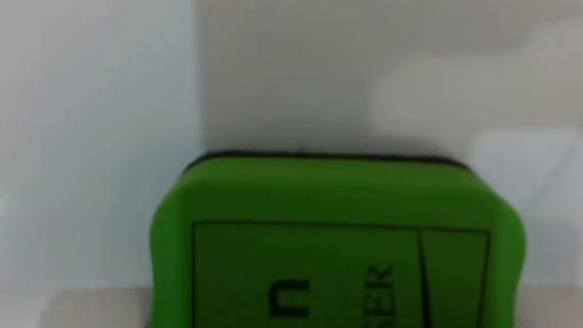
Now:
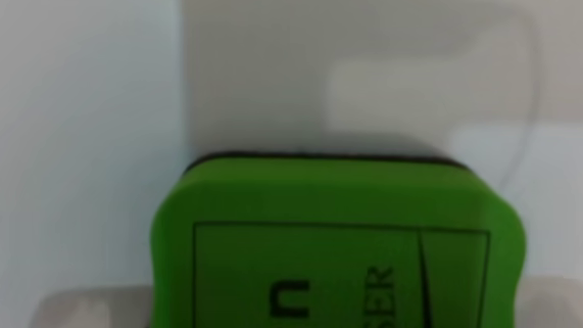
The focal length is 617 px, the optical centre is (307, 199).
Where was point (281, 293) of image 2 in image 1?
moved
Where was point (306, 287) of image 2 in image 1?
moved
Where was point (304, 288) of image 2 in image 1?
moved
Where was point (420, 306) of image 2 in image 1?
moved
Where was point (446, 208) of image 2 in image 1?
moved
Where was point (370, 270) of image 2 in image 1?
moved
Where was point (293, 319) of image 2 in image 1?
moved
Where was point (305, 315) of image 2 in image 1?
moved
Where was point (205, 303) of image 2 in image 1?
moved
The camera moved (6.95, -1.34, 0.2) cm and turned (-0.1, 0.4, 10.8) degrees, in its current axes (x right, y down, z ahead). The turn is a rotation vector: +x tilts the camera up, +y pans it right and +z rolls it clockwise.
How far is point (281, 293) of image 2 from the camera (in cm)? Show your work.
Same point in image 1: it moved, so can't triangulate
Estimated depth ≈ 9.0 cm
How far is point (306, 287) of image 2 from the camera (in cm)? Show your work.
Same point in image 1: it moved, so can't triangulate
Estimated depth ≈ 9.0 cm
